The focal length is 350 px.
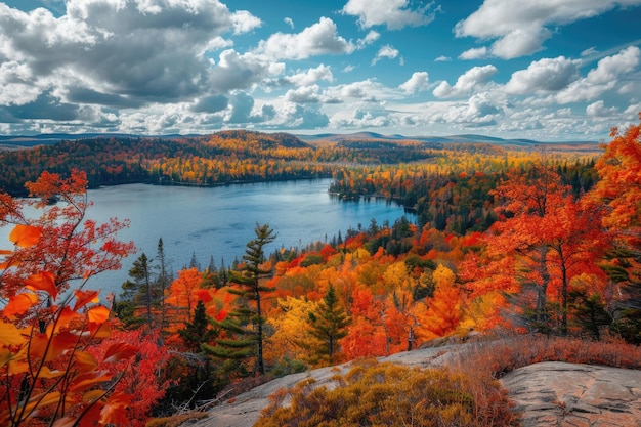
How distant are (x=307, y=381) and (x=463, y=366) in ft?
11.8

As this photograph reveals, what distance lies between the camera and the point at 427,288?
47906 mm

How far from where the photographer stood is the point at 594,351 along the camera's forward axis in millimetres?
7449

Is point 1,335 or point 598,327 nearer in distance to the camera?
point 1,335

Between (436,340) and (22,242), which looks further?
(436,340)

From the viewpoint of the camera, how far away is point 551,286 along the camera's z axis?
1653 centimetres

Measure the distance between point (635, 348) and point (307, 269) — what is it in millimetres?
59965

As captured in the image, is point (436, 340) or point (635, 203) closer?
point (635, 203)

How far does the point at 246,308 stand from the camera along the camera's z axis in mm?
20906

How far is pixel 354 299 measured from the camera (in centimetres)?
5106

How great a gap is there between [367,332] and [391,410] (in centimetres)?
3161

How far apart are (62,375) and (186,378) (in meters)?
21.1

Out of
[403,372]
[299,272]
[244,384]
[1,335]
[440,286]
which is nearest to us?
[1,335]

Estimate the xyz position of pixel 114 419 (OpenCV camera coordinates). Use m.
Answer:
(-0.87, 0.86, 1.45)

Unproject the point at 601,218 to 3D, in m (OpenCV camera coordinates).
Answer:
(10.70, 0.19, 13.20)

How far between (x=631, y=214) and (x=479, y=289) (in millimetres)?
5936

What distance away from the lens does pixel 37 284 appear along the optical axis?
62.1 inches

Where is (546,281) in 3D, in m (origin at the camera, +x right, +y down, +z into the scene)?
(9.69, 2.90, 14.88)

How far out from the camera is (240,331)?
63.8ft

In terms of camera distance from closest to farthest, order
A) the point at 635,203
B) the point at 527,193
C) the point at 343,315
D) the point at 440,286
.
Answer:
the point at 635,203 → the point at 527,193 → the point at 343,315 → the point at 440,286

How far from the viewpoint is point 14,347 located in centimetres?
199

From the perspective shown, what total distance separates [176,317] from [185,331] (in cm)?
1385

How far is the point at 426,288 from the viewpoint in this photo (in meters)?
48.3
